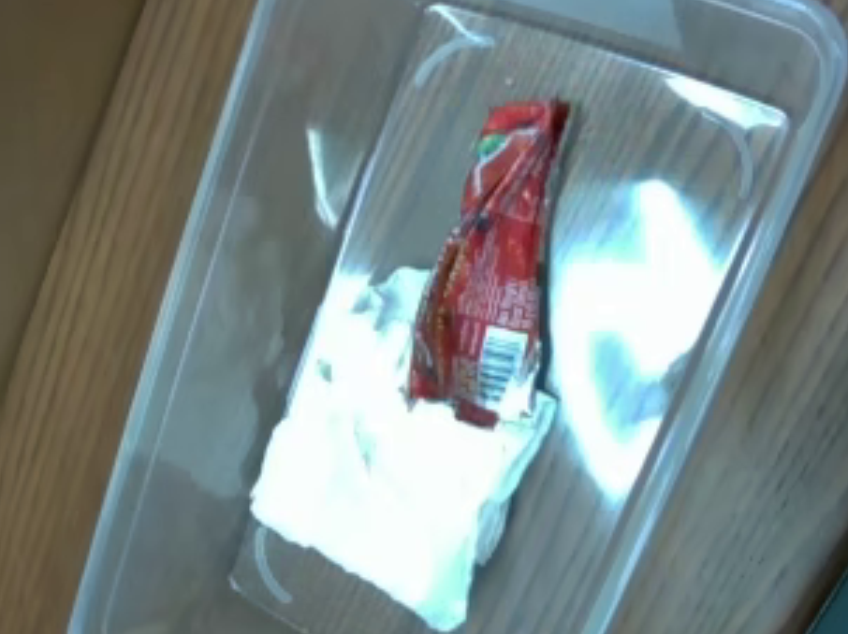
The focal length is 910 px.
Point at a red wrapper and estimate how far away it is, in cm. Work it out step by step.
Pixel: (495, 262)
Edge pixels: (469, 421), (509, 106)
Size in pixels = sqrt((509 - 469)^2 + (421 - 106)^2) = 318 px
Actual size: about 12.8 cm
Distance from the camera = focal length * actual size / size in pixels = 910 * 12.8 / 318 = 36.6 cm
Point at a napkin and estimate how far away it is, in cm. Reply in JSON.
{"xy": [391, 469], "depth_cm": 38.6}
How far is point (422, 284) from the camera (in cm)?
38.3
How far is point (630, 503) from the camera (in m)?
0.375
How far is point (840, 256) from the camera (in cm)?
33.7
